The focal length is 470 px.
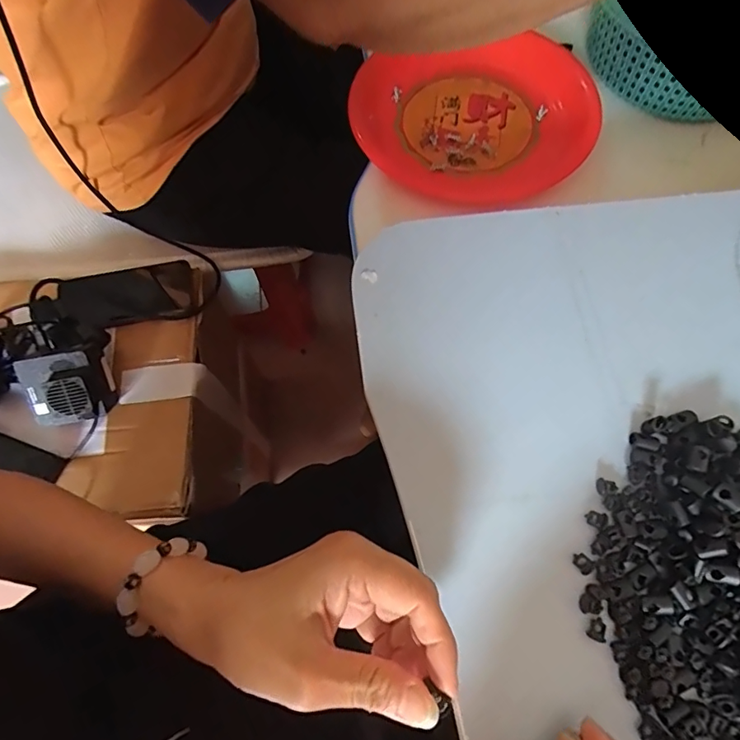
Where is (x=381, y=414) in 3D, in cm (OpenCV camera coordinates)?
(0.8, 2.9, 29.9)

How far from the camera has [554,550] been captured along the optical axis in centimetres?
27.0

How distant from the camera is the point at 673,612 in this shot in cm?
25.1

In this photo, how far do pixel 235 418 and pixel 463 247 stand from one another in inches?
19.62

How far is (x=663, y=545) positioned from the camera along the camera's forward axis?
0.267m

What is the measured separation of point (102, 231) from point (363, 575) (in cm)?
60.8

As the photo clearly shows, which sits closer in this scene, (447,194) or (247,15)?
(447,194)

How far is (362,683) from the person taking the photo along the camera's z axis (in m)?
0.207

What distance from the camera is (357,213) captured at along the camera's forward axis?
1.411 feet

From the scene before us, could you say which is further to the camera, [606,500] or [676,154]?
[676,154]

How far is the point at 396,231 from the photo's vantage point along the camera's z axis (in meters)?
0.327

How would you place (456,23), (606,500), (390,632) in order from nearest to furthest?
(390,632), (606,500), (456,23)

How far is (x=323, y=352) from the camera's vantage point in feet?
3.590

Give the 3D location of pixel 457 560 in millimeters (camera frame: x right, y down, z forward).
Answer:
(50, 109, 269)

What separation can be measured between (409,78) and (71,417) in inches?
19.42

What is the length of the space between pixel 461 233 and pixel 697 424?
0.193 metres

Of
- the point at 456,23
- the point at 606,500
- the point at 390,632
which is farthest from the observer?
the point at 456,23

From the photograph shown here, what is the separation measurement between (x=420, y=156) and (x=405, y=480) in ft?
1.022

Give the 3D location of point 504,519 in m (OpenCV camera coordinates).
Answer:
(0.080, 0.088, 0.278)

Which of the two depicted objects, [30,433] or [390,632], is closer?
[390,632]

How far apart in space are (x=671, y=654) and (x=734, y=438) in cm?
12.7

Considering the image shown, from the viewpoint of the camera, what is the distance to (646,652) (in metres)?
0.247

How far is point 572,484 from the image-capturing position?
0.282 m
